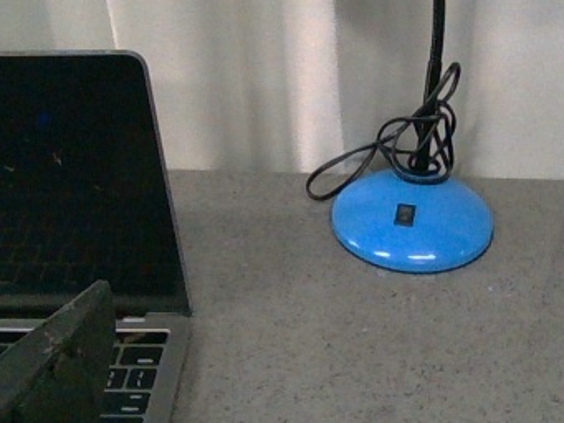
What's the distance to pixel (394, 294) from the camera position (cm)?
I'd say 50.4 centimetres.
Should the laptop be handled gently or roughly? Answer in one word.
Gently
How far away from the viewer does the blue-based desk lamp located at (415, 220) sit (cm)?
Estimated at 53.3 centimetres.
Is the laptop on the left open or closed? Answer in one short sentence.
The laptop is open.
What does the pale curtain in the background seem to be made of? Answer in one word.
Fabric
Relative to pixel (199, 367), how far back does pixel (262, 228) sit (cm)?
Pixel (262, 228) sits 12.6 centimetres further back.
